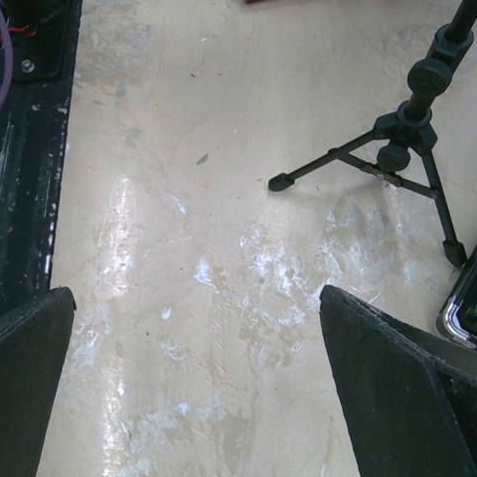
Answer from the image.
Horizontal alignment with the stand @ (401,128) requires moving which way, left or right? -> Right.
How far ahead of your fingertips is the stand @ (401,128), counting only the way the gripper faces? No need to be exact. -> Approximately 18 cm.
